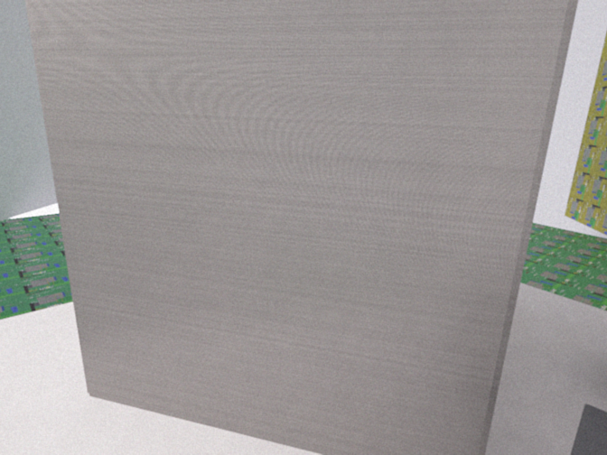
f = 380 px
Can you tell me whether pixel (405, 148) or pixel (272, 320) is closer to the camera?
Going with pixel (405, 148).
Tell me the distance from the viewpoint to pixel (235, 211). I need it in centimetres.
That's 31.8 centimetres.
In this picture, how far from the camera is pixel (322, 401)? I need it in centimetres.
It's about 34.5 centimetres away.
Depth reading at pixel (241, 367)? I need it in centimetres.
Estimated at 36.0 centimetres.
For this image, determine the depth of pixel (414, 390). I need it in centimetres.
It's about 31.6 centimetres away.
Pixel (499, 435) — depth? I need it in centimetres.
Roughly 38.5 centimetres.
Tell me how far it is between pixel (405, 148) and pixel (241, 367). I need it in centimetres.
I'd say 24.5 centimetres.
